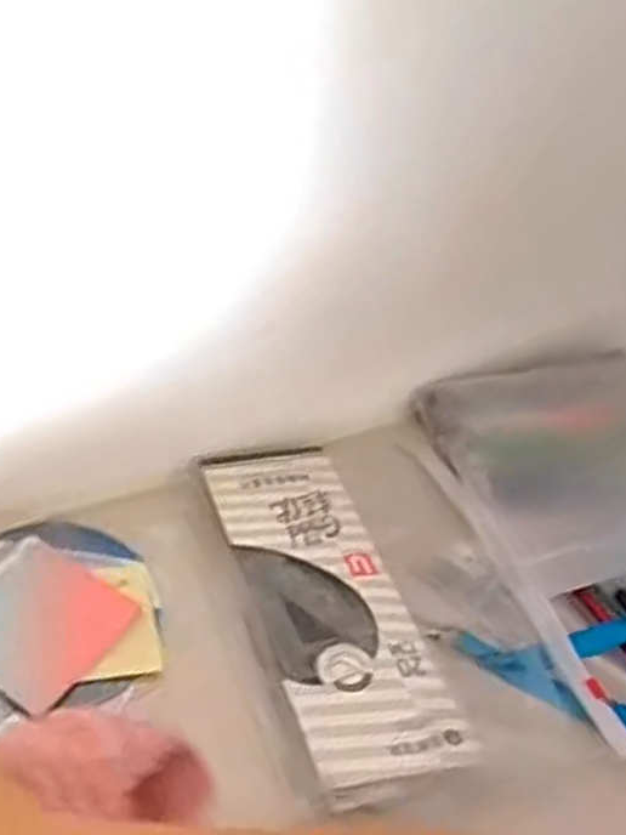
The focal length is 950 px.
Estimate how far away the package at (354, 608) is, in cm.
51.0
